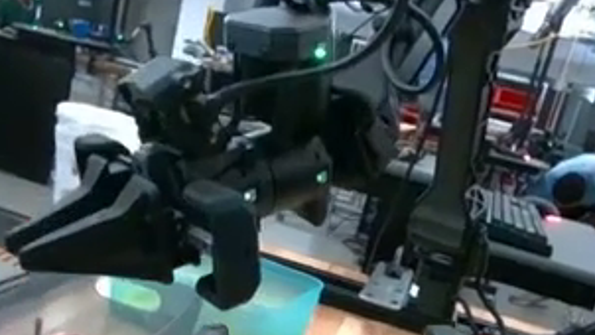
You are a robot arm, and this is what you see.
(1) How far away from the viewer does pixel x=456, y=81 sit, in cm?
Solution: I'd estimate 65.6cm.
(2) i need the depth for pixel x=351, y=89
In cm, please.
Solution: It's about 43.8cm away.
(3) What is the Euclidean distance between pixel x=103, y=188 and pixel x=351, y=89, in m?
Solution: Close to 0.175m.
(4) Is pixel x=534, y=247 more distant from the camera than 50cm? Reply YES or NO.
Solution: YES
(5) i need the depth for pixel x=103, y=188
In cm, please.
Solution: The camera is 37.7cm from pixel x=103, y=188.
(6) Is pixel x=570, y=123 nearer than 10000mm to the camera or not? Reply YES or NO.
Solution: YES
